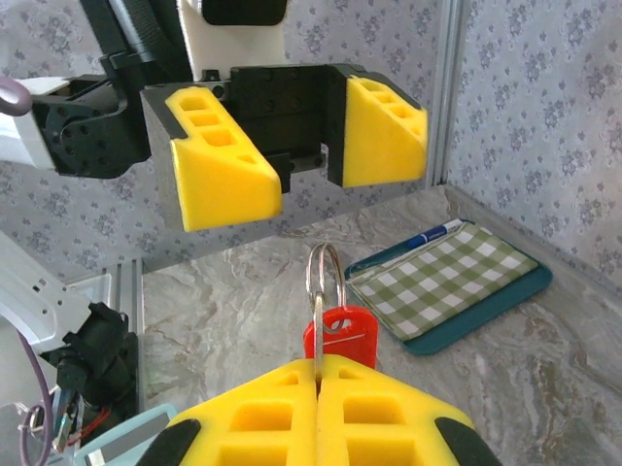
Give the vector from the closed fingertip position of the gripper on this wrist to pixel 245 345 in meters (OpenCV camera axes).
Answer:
(-0.105, 0.139, 0.498)

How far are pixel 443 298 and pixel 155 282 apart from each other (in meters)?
0.530

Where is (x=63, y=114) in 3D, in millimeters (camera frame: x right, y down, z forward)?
(-166, -80, 251)

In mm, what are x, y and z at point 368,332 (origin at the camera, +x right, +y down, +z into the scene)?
(16, 29, 110)

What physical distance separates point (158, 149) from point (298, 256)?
61.9 centimetres

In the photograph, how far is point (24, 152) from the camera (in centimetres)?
27.3

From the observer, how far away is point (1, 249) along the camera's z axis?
395 mm

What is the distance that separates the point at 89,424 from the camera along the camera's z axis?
0.487 meters

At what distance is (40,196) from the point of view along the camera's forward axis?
0.661 metres

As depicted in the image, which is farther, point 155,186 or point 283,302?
point 155,186

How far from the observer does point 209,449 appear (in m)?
0.057

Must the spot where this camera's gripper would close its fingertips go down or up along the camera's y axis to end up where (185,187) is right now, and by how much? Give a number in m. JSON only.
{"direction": "up", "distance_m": 0.051}

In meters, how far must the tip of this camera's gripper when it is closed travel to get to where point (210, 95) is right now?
0.114

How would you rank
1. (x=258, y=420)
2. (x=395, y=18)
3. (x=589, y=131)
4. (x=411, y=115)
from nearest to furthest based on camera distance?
1. (x=258, y=420)
2. (x=411, y=115)
3. (x=589, y=131)
4. (x=395, y=18)

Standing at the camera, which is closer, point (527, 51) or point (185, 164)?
point (185, 164)

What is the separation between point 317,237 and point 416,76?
409 millimetres

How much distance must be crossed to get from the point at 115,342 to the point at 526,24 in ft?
2.641

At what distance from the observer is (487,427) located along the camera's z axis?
45.7 cm

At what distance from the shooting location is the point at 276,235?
0.818 m

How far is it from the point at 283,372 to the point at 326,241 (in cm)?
70.6

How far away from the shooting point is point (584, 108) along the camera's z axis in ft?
1.926

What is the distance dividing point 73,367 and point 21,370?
233 mm

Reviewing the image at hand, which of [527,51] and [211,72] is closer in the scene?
[211,72]

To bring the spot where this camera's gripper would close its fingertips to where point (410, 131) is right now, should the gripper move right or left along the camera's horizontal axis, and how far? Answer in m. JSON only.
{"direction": "right", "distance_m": 0.042}

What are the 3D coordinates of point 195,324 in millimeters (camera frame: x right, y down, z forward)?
(-195, 153, 635)

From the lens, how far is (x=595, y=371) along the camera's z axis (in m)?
0.502

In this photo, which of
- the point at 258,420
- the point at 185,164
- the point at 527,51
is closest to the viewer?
the point at 258,420
